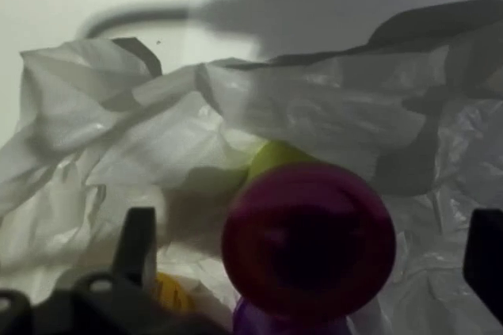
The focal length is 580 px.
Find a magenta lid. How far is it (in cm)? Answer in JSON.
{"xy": [308, 243], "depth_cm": 16.8}
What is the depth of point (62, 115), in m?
0.165
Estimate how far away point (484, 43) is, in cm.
16.0
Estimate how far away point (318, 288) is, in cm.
17.2
